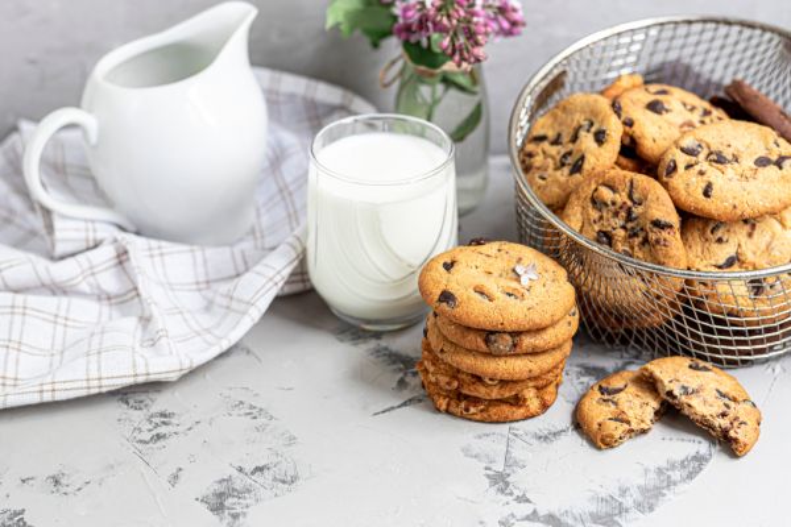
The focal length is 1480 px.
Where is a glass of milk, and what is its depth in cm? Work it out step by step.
Pixel: (379, 215)
Endpoints: (363, 326), (392, 115)
Size in pixels = sqrt((392 - 363)**2 + (326 - 115)**2) = 213 px
True size ~ 10.1 cm
Distance from the camera = focal length * true size / size in pixels = 1480 * 10.1 / 213 = 70.2 cm
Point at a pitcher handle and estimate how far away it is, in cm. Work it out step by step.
Pixel: (36, 165)
Endpoints: (45, 117), (85, 219)
Size in pixels = sqrt((85 - 45)**2 + (219 - 117)**2) = 110 px
True size ~ 5.3 cm
Distance from the camera = focal length * true size / size in pixels = 1480 * 5.3 / 110 = 71.3 cm
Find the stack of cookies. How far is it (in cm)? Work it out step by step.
Pixel: (496, 331)
Endpoints: (489, 420), (501, 241)
Size in pixels = sqrt((501 - 489)**2 + (420 - 241)**2) = 179 px
True size ~ 7.9 cm
Distance from the camera = focal length * true size / size in pixels = 1480 * 7.9 / 179 = 65.3 cm
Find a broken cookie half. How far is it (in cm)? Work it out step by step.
Pixel: (708, 399)
Endpoints: (654, 360), (758, 435)
Size in pixels = sqrt((758 - 654)**2 + (435 - 360)**2) = 128 px
True size ~ 5.7 cm
Distance from the camera = focal length * true size / size in pixels = 1480 * 5.7 / 128 = 65.9 cm
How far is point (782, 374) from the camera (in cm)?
69.7
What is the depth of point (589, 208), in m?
0.681
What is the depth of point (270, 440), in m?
0.665
